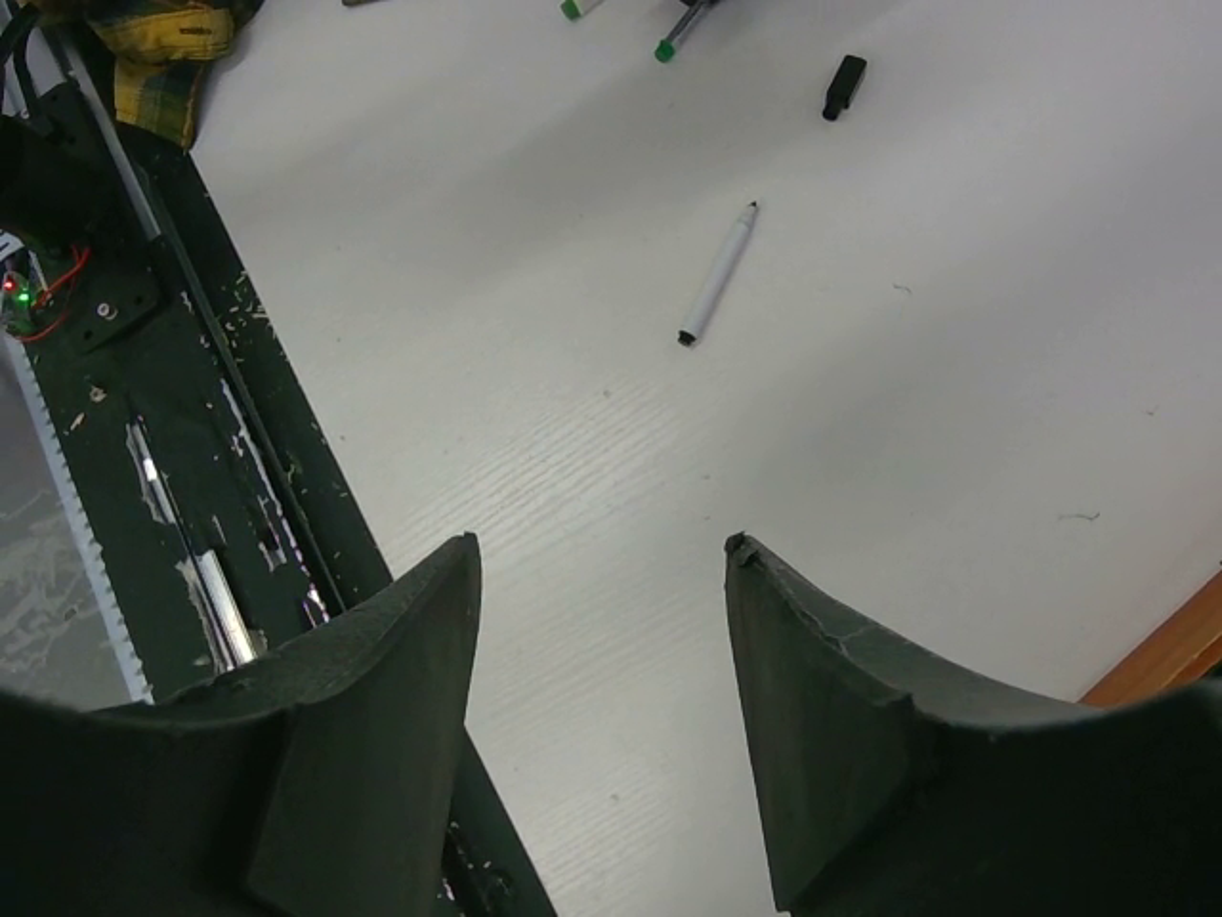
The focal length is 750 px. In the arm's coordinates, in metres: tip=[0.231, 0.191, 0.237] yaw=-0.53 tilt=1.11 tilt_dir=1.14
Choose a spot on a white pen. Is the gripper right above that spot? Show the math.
White pen: pixel (707, 304)
Going straight down, the gripper lands at: (696, 588)
Offset right in the image ≈ 0.010 m
Offset up in the image ≈ 0.145 m
Image right, in the arm's axes = (cos(yaw), sin(yaw)) = (cos(-0.53), sin(-0.53)) = (0.863, -0.506)
Image up, in the arm's axes = (-sin(yaw), cos(yaw)) = (0.506, 0.863)
Move = offset right * image right + offset up * image up = 0.010 * (0.863, -0.506) + 0.145 * (0.506, 0.863) = (0.082, 0.120) m
New position = tip + move = (0.231, 0.191) + (0.082, 0.120) = (0.313, 0.311) m
Length of the move = sqrt(0.082^2 + 0.120^2) = 0.145 m
Lined up (within 0.02 m)? 0.145 >= 0.02, so no
